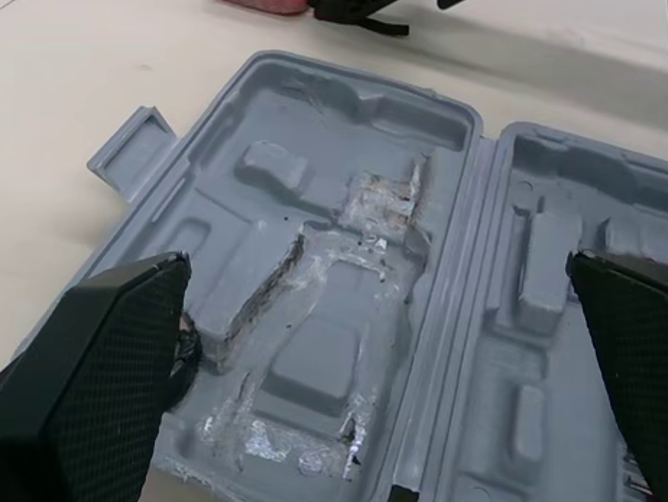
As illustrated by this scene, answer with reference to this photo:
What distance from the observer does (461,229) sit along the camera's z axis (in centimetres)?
22.7

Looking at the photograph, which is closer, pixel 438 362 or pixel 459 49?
pixel 438 362

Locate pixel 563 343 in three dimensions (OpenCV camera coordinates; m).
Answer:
(0.082, 0.033, 0.205)

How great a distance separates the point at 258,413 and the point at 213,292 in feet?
0.150

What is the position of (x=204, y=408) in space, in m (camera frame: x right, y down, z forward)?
(-0.041, 0.049, 0.182)

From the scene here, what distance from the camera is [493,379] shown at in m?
0.194

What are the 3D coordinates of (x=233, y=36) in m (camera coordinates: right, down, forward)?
(-0.059, -0.126, 0.327)

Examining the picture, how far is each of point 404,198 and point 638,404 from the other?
0.562 feet

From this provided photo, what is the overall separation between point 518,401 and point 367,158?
125 millimetres

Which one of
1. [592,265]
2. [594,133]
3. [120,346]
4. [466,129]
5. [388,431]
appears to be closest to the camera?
[120,346]

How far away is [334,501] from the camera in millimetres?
168

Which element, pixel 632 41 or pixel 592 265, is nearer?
pixel 592 265

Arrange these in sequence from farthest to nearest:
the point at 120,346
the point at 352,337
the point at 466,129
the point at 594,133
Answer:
the point at 594,133 > the point at 466,129 > the point at 352,337 > the point at 120,346

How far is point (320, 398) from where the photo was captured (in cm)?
18.7

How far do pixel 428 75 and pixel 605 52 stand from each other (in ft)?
0.424

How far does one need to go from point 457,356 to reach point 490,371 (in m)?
0.014

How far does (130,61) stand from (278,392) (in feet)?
0.690

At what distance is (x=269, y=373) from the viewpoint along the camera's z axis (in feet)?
0.626

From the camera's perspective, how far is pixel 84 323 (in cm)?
7.0

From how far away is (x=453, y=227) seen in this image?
0.225 metres

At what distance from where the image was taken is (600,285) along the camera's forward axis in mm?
92

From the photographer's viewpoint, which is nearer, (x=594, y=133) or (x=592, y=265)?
(x=592, y=265)

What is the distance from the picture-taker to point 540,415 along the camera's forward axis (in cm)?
18.8
